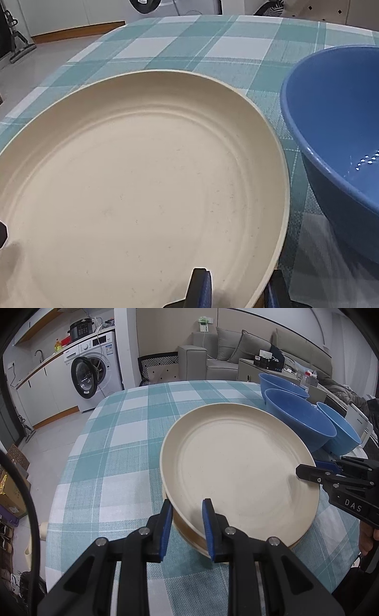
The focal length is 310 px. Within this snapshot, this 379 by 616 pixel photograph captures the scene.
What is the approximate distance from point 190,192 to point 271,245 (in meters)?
0.060

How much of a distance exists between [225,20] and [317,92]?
385 mm

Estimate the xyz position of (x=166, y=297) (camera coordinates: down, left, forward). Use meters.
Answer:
(0.064, 0.012, 0.129)

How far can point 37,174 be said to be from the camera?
0.198 metres

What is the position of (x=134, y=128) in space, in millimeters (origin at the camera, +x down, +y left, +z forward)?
(-17, 37, 201)

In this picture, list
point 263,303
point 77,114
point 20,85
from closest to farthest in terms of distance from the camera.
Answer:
1. point 263,303
2. point 77,114
3. point 20,85

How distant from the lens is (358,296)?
0.140 meters

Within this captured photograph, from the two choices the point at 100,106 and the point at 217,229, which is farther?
the point at 100,106

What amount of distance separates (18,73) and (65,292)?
2286mm

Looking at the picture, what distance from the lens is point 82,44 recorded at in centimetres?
201.3

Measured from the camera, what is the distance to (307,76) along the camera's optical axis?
0.168 meters

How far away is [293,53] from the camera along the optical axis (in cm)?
36.7

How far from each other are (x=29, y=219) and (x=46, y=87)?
0.313m

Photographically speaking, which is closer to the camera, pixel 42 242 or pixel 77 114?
pixel 42 242

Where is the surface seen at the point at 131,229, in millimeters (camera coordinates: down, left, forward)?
(39, 31, 158)

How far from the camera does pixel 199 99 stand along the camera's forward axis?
0.615ft

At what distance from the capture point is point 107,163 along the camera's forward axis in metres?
0.191

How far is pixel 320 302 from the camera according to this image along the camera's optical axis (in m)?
0.143

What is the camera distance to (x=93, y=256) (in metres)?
0.153

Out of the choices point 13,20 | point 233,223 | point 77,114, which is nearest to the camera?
point 233,223

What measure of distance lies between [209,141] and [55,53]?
2.253m

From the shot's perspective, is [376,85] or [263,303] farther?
[376,85]

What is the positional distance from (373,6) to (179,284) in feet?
4.160
